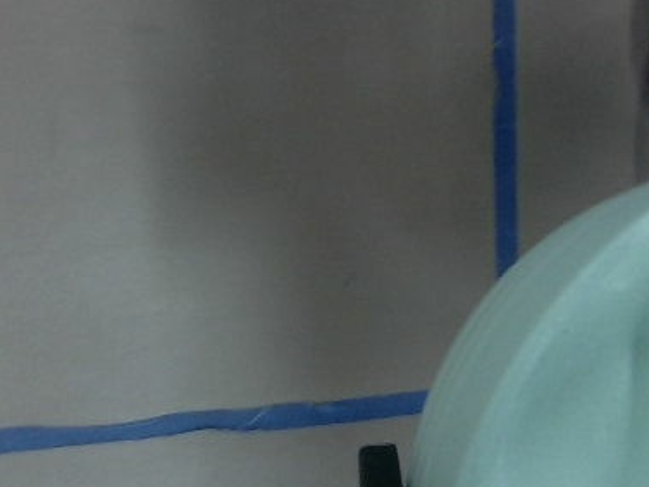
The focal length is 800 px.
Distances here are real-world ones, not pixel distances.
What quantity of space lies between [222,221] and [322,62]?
0.075 meters

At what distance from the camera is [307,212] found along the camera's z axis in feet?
1.064

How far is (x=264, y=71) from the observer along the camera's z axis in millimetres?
316

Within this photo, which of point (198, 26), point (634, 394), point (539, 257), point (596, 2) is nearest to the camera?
point (539, 257)

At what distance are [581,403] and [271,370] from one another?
0.589 ft

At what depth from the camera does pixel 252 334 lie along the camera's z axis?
0.326 meters

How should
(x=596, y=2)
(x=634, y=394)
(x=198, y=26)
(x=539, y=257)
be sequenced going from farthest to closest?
(x=596, y=2) > (x=198, y=26) > (x=634, y=394) > (x=539, y=257)

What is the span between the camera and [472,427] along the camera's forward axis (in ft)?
0.409

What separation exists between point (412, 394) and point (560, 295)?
0.730 ft

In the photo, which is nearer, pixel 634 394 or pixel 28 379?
pixel 634 394

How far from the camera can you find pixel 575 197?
340 millimetres

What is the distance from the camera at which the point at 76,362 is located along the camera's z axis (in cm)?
31.7

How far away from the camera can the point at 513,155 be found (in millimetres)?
334

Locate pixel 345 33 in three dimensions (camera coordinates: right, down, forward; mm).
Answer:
(8, -85, 319)

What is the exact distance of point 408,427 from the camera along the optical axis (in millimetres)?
340

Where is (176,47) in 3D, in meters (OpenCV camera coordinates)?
(-0.058, -0.077, 0.310)

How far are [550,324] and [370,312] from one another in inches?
8.32

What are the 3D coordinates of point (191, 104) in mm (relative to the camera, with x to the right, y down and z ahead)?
(-52, -55, 313)

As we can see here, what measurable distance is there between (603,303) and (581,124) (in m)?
0.196

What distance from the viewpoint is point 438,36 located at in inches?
12.77

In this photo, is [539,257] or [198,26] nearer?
[539,257]

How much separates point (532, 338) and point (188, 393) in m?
0.225

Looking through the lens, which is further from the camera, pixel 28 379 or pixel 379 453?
pixel 28 379
